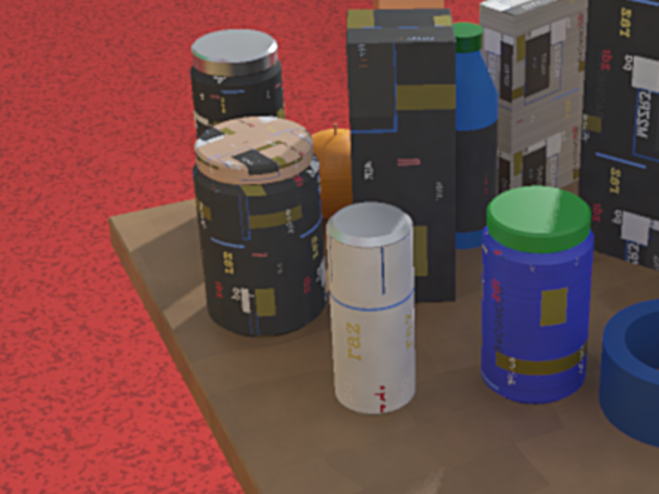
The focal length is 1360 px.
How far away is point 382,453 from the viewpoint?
856mm

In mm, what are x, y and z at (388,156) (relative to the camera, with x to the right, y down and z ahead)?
(41, -63, 943)

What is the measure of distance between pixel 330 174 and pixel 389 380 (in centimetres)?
25.1

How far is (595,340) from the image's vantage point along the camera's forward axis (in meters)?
0.950

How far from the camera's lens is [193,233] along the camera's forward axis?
111.0cm

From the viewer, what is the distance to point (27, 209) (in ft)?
9.502

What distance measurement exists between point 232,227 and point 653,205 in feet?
1.043

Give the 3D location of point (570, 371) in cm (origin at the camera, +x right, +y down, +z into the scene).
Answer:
(15.7, 8.2, 87.7)

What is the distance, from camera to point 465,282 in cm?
102.6

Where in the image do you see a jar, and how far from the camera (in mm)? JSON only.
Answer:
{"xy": [536, 294], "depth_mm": 840}

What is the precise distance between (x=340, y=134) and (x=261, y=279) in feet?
0.649

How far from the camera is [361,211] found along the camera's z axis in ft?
2.794

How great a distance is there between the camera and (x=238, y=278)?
946 millimetres

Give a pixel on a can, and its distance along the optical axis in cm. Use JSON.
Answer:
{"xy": [371, 307], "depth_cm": 84.3}

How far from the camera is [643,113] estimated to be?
974 millimetres
